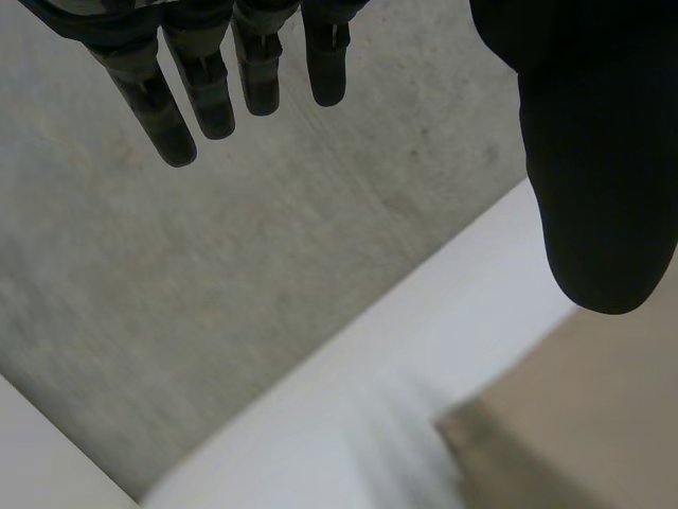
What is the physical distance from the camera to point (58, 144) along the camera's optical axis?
1.844ft

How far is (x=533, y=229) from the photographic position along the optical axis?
21.16 inches

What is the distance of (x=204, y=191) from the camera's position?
608 millimetres

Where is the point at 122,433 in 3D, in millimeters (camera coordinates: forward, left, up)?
(617, 326, -262)

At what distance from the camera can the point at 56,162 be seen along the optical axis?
564mm

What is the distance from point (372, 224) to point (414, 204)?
7.9 centimetres

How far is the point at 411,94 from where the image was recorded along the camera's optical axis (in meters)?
0.660

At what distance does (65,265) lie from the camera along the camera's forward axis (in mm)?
578

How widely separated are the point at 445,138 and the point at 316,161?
0.716 ft

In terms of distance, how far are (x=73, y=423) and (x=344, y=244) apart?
0.480m

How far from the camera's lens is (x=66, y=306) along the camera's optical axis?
0.584 m

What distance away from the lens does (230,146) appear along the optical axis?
0.610 m

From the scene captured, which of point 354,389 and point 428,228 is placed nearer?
point 354,389

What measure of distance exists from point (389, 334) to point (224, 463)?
0.912ft

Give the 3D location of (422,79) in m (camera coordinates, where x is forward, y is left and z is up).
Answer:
(0.661, -0.131, 0.286)

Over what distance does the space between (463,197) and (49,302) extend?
0.647 metres

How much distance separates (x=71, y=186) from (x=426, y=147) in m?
0.527

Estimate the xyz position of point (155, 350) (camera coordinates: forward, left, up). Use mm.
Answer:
(614, 274, -137)

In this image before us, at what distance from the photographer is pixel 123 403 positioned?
2.010 feet
